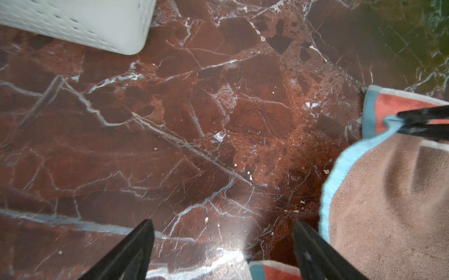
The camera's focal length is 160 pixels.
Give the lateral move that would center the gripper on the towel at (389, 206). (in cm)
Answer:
18.0 cm right.
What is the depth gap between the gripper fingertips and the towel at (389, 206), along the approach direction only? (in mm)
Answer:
58 mm.
